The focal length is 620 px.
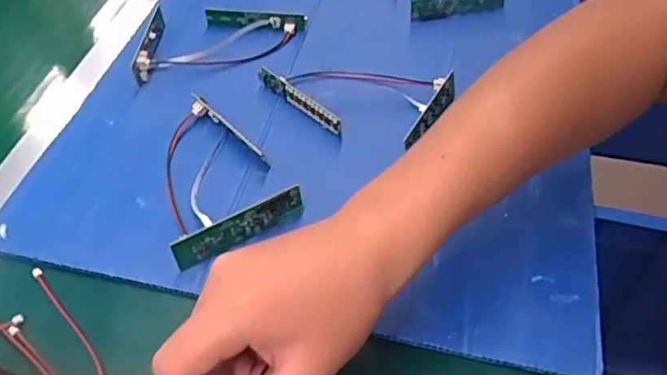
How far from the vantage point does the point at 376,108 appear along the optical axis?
1.460 feet

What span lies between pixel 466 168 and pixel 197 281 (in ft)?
0.550

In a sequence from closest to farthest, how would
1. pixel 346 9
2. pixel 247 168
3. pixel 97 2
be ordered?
1. pixel 247 168
2. pixel 346 9
3. pixel 97 2

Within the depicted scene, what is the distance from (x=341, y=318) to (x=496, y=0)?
14.33 inches

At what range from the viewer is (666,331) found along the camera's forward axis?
2.362 ft

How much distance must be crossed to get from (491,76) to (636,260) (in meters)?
0.413

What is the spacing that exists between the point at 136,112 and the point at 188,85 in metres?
0.042

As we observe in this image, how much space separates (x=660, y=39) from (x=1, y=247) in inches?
15.06

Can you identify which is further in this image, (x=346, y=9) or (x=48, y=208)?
(x=346, y=9)

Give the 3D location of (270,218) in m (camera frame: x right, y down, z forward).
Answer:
(-0.038, 0.019, 0.371)

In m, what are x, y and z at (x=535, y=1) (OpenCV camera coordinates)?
(0.177, -0.163, 0.539)

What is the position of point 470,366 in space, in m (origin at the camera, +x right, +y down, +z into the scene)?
(0.072, 0.094, 0.327)

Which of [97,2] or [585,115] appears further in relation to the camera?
[97,2]

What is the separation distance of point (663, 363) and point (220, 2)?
0.683m

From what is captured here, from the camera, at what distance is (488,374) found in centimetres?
32.4

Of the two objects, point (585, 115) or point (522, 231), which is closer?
point (585, 115)

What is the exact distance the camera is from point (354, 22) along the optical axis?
0.592 meters

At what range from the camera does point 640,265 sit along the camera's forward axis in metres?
0.642

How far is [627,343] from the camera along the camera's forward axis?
750mm

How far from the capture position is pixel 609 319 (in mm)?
726

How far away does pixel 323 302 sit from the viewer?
25.7cm

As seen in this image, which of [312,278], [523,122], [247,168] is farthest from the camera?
[247,168]

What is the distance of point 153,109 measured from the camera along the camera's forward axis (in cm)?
44.0
